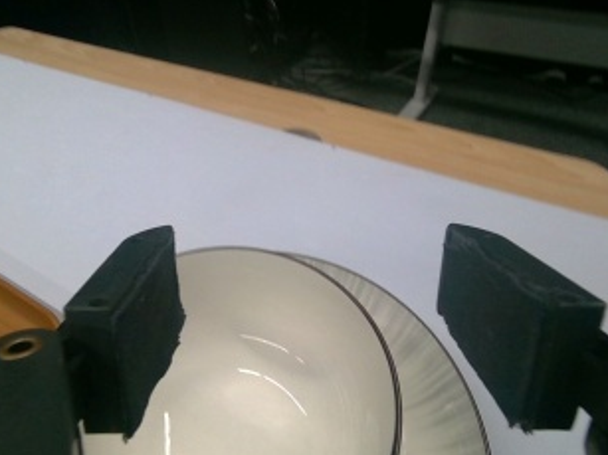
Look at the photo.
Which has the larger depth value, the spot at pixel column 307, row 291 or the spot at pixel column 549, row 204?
The spot at pixel column 549, row 204
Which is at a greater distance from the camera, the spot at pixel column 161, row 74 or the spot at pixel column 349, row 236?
The spot at pixel column 161, row 74
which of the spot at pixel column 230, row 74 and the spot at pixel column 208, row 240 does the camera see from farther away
The spot at pixel column 230, row 74
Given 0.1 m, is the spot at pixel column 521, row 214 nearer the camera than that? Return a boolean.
False
